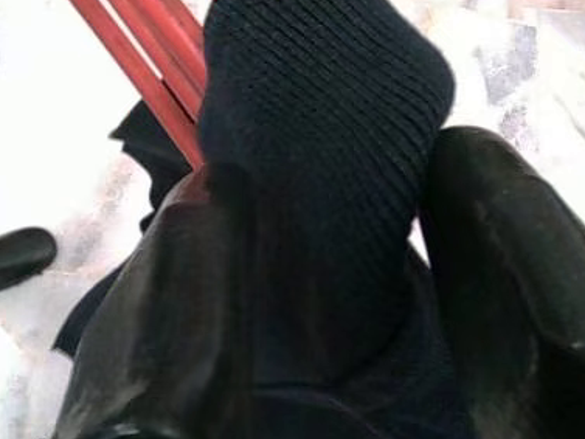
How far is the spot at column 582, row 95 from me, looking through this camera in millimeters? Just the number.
1091

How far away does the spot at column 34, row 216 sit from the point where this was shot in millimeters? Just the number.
866

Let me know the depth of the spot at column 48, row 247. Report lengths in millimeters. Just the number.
837

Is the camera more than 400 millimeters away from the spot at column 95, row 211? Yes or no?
yes

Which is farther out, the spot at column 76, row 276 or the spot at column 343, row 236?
spot at column 76, row 276

